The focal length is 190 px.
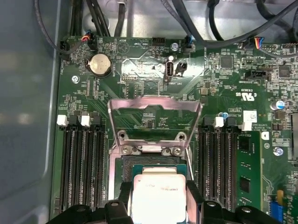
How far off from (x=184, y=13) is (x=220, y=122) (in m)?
0.091

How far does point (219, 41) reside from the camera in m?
0.174

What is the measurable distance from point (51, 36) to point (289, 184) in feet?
0.842

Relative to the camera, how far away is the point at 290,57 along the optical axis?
183 millimetres

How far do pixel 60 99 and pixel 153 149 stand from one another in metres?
0.100

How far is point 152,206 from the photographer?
0.453 ft

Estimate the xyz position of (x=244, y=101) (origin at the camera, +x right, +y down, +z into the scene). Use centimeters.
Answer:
(9.4, -1.2, 17.8)

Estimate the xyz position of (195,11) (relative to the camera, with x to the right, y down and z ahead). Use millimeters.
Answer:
(52, -111, 200)

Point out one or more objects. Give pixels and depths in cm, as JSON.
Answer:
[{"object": "cpu", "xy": [158, 196], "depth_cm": 14.0}, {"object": "cover", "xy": [153, 104], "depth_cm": 17.6}]

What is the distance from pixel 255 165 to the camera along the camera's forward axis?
0.145m

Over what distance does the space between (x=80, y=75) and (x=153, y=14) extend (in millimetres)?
102

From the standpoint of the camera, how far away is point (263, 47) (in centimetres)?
18.3

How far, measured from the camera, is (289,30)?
0.184 metres

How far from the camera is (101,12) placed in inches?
7.62

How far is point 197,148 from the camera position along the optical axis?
171mm

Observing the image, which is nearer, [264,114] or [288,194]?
[288,194]
